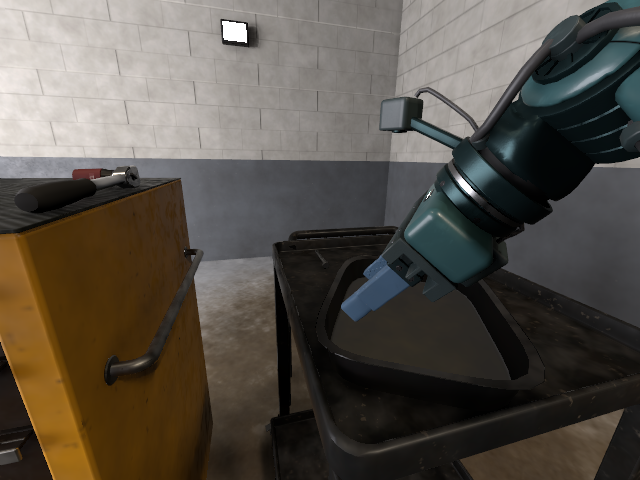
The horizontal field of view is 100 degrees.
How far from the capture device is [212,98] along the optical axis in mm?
2614

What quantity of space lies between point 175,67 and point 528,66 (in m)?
3.119

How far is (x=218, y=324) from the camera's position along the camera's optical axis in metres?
1.891

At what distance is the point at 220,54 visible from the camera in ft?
8.305

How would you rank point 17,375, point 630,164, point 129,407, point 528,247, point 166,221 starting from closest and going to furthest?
point 17,375
point 129,407
point 166,221
point 630,164
point 528,247

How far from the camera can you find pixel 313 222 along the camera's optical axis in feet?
10.593

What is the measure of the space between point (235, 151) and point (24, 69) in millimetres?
1726

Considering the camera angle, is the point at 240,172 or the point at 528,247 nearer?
the point at 528,247

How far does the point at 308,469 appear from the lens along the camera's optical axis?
907mm

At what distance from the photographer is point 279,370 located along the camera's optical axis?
102.0 centimetres

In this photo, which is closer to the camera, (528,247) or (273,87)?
(528,247)

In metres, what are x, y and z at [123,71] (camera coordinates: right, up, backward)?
(-1.734, 1.487, -2.386)

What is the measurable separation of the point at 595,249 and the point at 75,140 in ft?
12.675

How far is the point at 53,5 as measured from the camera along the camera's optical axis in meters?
2.160

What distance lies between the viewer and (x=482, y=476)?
1.003 meters

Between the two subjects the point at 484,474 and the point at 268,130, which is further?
the point at 268,130

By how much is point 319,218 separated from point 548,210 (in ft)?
10.140

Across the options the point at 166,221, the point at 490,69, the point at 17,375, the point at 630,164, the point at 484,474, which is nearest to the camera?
the point at 17,375

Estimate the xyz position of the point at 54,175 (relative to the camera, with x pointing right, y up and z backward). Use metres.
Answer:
(-2.422, 0.589, -2.468)

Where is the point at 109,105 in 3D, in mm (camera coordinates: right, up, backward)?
(-1890, 1208, -2429)

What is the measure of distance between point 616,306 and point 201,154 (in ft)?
10.512

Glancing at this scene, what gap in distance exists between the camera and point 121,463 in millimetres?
355

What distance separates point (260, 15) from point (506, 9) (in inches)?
79.46
